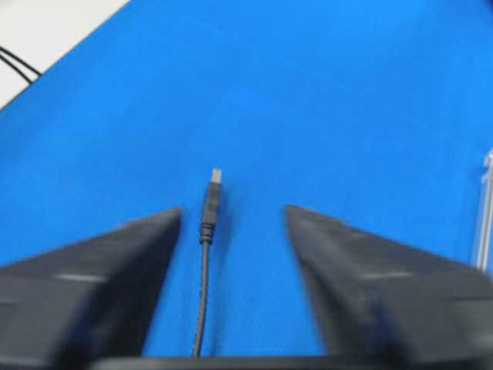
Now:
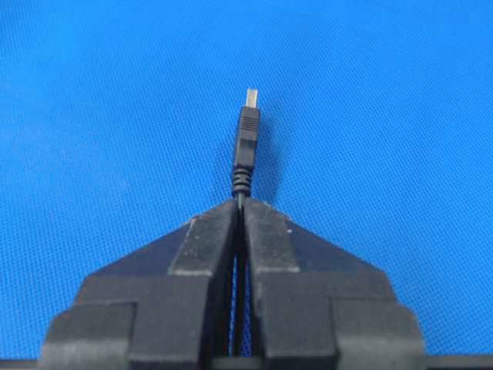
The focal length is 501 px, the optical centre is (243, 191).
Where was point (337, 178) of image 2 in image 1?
[273, 240]
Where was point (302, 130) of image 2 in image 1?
[253, 203]
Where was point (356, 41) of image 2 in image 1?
[300, 142]
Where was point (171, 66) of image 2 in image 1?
[162, 144]
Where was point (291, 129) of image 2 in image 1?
[245, 202]
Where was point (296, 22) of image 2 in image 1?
[258, 123]
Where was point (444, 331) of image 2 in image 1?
hidden
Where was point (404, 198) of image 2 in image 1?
hidden
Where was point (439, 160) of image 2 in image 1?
hidden
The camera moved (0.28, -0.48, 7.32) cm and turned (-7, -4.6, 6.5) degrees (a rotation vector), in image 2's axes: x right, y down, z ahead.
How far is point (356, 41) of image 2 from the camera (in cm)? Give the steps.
In image 1: (300, 142)
Lens distortion: small
With the camera's turn undone = (300, 142) rotated by (7, 4.6, -6.5) degrees = (333, 70)
Disparity in y = 70 − 41 = 29 px
Pixels from centre = 70 − 191 = -121 px
Depth = (focal length × move down − pixels from centre × move ahead) / disparity = (501 × (-0.48) − (-121) × 7.32) / 29 = (-240.48 − (-885.72)) / 29 = 645.24 / 29 = 22.2 cm
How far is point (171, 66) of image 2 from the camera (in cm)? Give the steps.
In image 1: (162, 144)
Lens distortion: small
With the camera's turn undone = (162, 144) rotated by (7, 4.6, -6.5) degrees = (193, 89)
Disparity in y = 89 − 66 = 23 px
Pixels from centre = 89 − 191 = -102 px
Depth = (focal length × move down − pixels from centre × move ahead) / disparity = (501 × (-0.48) − (-102) × 7.32) / 23 = (-240.48 − (-746.64)) / 23 = 506.16 / 23 = 22.0 cm
